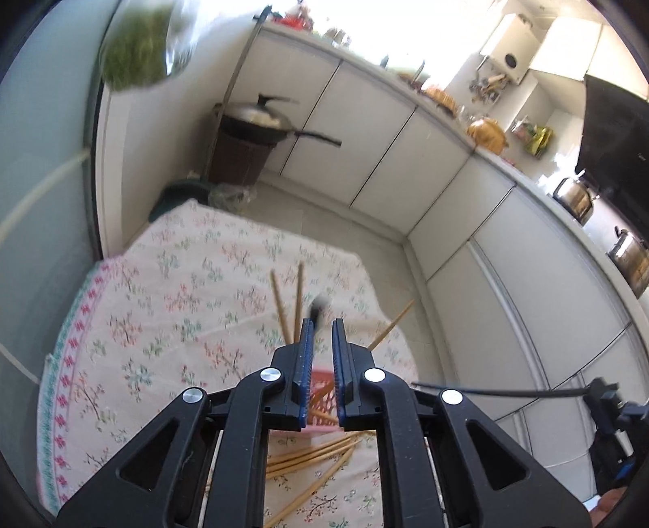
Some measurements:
Input: Please report the distance between the lens and the point at (232,89). Answer in a sentence.
Output: I'd estimate 0.615 metres.
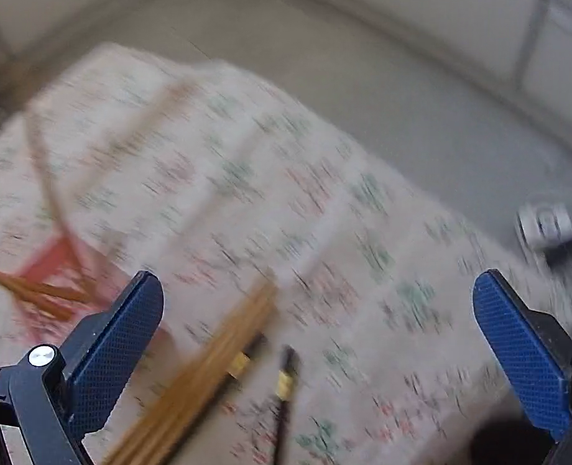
Input: Please report the distance between the lens and the point at (245,38). Answer in a sentence.
Output: I'd estimate 0.898 metres.
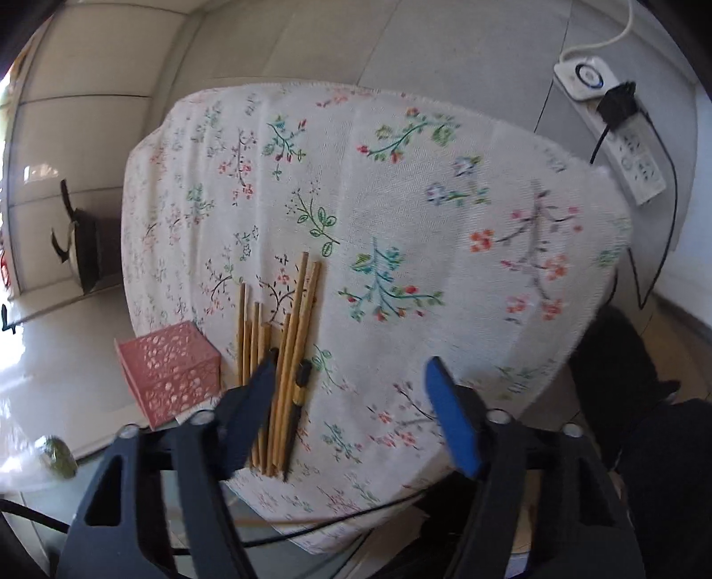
Input: Please report the distance between the lens and the point at (367,141). Answer in a sentence.
Output: I'd estimate 0.127 metres.
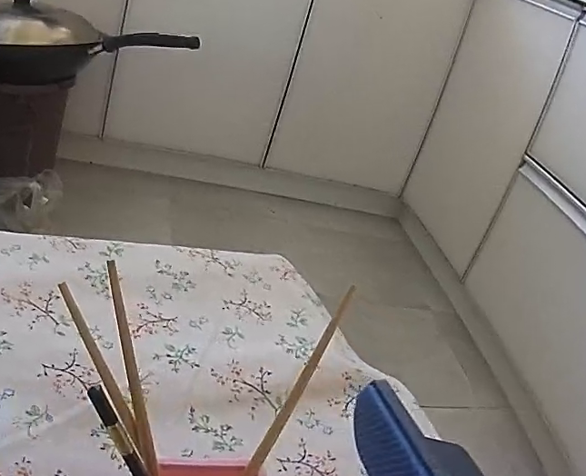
Input: Please report the distance between the lens and the point at (188,42). Answer in a sentence.
Output: I'd estimate 0.896 metres.
